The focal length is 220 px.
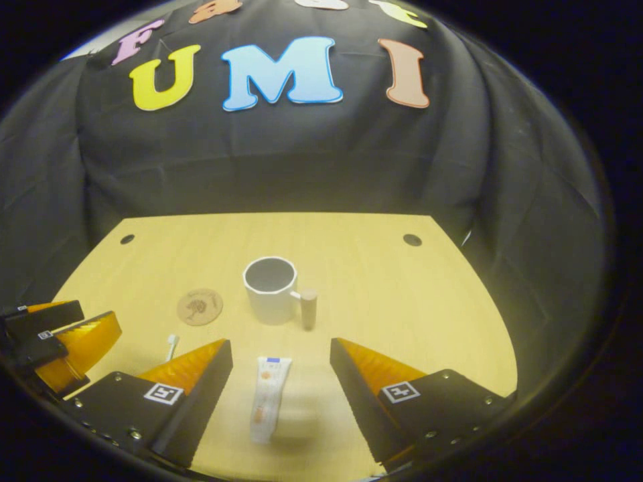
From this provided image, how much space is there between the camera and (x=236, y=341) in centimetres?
29.2

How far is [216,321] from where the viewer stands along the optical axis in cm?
31.7

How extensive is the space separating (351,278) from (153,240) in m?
0.55

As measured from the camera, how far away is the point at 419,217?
0.68 metres

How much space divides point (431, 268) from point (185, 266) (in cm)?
57.9

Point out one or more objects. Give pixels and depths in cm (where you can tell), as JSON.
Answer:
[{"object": "coaster", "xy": [200, 306], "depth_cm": 33.3}, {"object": "cup", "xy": [271, 290]}, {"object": "white toothpaste tube", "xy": [268, 397], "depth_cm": 20.9}]

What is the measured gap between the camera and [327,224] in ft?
1.99

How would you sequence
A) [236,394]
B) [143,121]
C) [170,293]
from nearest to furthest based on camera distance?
1. [236,394]
2. [170,293]
3. [143,121]

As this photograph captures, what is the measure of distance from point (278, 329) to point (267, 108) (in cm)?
61.7

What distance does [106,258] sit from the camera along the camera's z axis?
1.237 feet

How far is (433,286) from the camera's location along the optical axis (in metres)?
0.42

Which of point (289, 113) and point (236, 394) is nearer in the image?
point (236, 394)

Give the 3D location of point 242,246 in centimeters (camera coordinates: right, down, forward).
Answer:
(-19.4, 1.6, 50.0)

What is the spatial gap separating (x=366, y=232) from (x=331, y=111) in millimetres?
398

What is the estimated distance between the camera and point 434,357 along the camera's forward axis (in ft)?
0.91

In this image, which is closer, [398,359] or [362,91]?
[398,359]

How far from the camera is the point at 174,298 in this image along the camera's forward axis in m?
0.34

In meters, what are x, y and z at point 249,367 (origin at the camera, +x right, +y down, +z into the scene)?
(-0.099, 0.216, 0.256)
